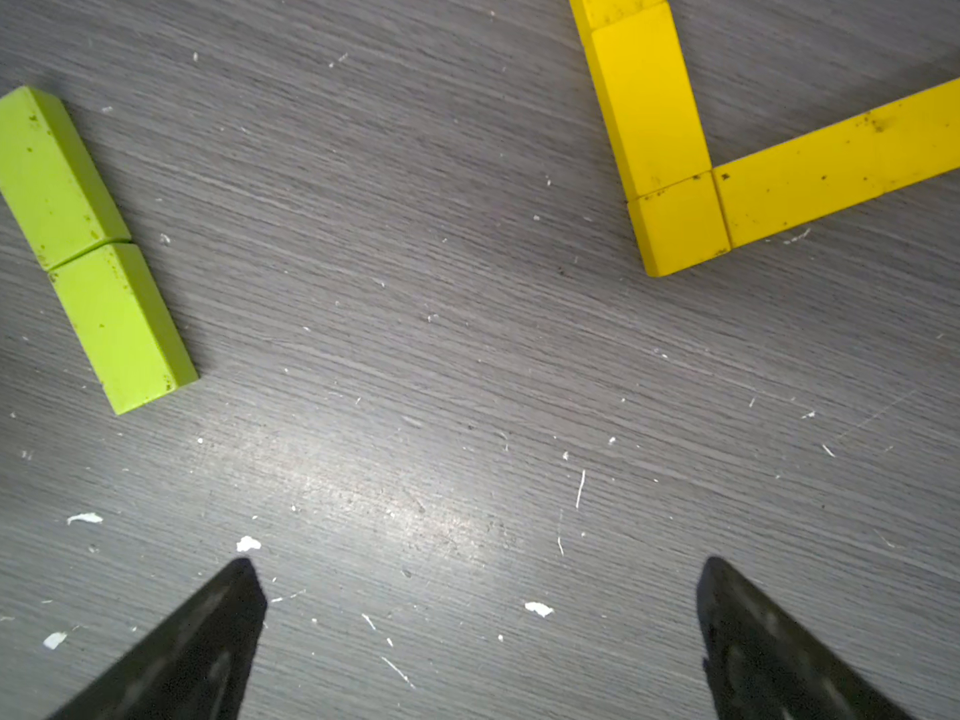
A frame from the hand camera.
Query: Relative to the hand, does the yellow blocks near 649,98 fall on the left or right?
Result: right
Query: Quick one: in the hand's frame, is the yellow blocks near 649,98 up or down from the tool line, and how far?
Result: 8.2 cm up
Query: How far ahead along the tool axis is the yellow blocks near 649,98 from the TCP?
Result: 12.4 cm
